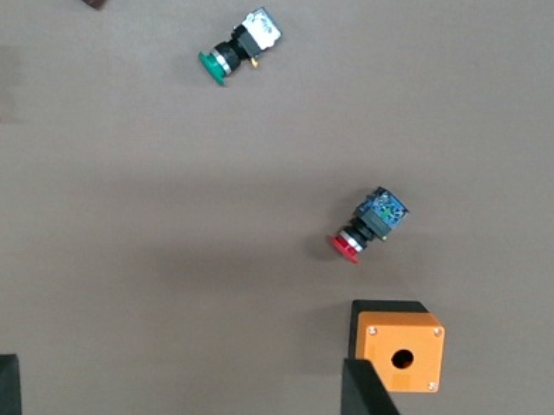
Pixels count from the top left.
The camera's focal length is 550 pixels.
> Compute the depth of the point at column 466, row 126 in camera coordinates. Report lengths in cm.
57.7
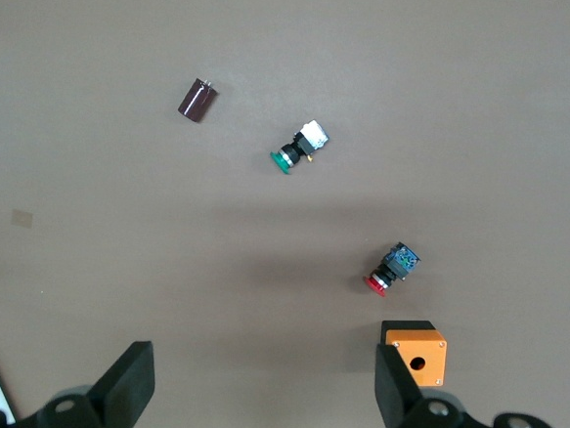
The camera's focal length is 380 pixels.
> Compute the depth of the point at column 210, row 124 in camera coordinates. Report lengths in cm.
53.2
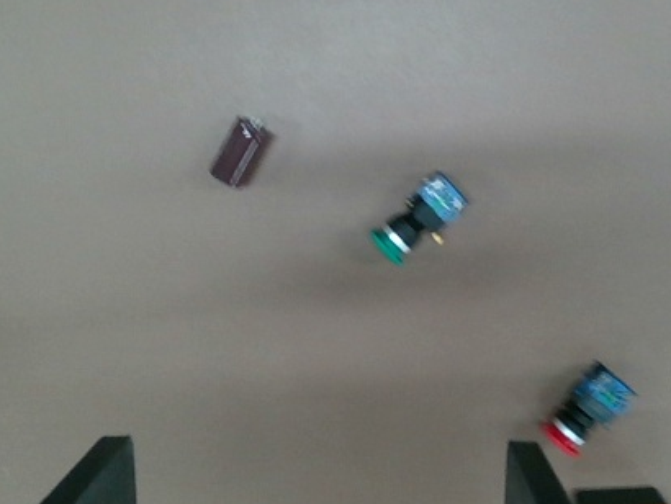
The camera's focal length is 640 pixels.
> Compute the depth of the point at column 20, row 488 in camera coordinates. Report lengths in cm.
61.5
